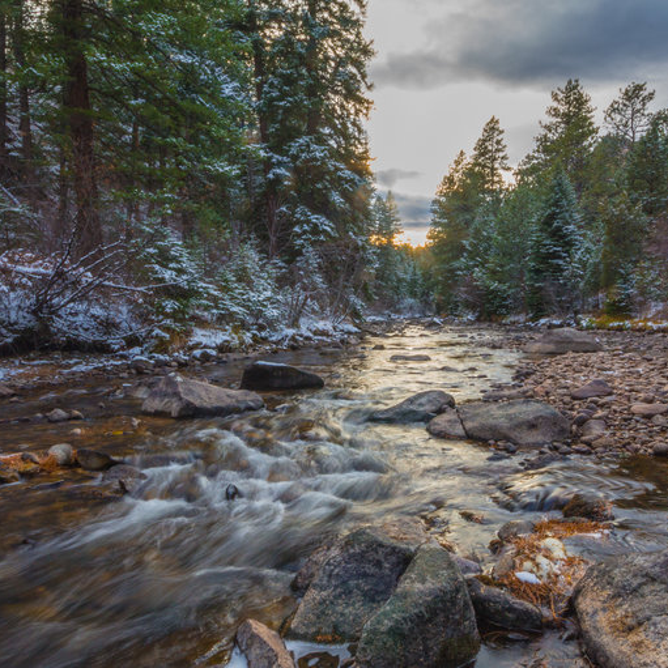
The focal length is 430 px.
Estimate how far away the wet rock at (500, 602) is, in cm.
215.6
